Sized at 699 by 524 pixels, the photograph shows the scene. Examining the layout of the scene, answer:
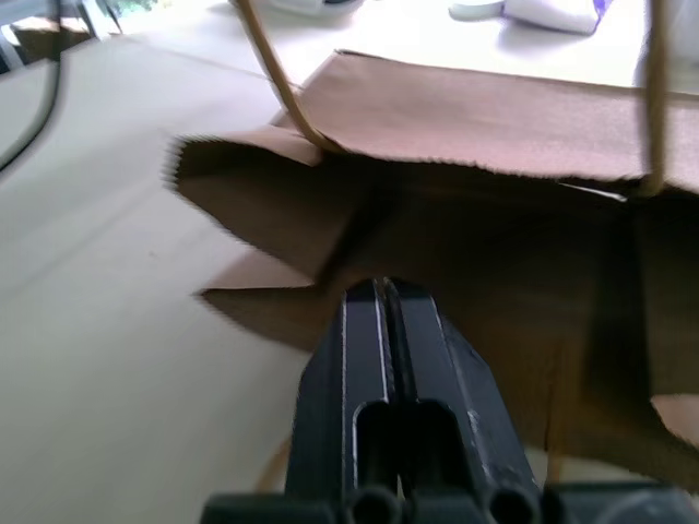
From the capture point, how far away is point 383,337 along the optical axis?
2.80 inches

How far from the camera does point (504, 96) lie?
16.2 centimetres

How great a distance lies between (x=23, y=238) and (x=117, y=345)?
12.1cm

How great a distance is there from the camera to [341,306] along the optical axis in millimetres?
78

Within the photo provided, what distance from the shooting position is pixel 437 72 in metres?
0.18

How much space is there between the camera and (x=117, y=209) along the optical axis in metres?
0.27

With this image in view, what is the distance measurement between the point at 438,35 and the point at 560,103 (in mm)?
321

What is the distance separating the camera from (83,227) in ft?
0.86

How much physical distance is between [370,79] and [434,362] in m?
0.14

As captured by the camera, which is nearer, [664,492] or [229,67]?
[664,492]

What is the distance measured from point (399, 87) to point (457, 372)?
0.439 ft

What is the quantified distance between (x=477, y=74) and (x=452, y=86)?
21 mm

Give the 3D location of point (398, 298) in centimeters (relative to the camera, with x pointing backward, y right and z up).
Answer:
(-7.8, 1.0, -0.7)

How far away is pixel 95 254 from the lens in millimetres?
243

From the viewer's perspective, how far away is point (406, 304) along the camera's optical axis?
0.08 metres

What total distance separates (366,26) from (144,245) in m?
0.36

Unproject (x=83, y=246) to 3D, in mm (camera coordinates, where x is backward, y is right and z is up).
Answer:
(-249, -152, 9)

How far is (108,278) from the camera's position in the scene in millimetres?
228

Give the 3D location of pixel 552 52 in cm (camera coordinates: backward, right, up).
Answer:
(-37.3, 18.3, 18.3)
